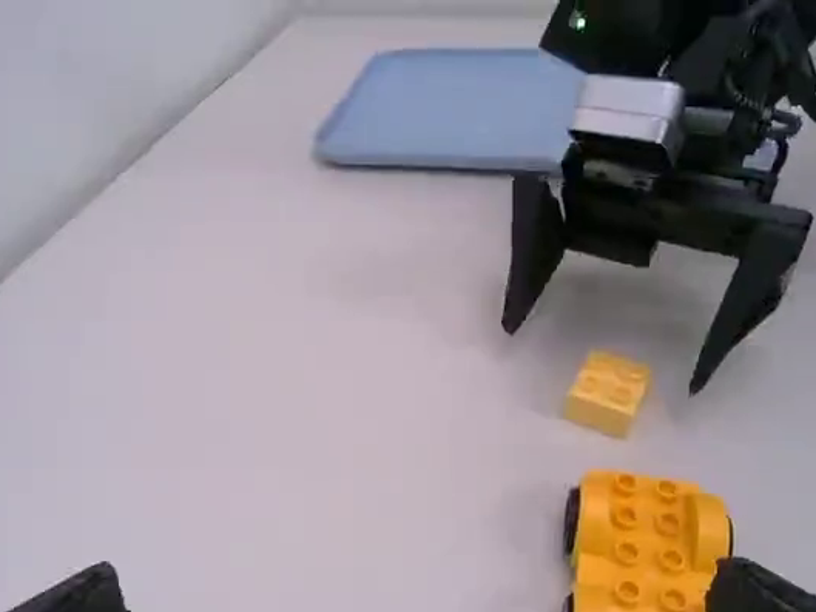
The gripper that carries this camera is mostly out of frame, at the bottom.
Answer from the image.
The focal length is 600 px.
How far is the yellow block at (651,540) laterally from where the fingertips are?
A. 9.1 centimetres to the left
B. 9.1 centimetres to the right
B.

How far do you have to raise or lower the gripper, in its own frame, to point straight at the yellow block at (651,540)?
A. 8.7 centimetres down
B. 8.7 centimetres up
A.

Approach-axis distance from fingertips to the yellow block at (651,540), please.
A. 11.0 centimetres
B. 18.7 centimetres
A.

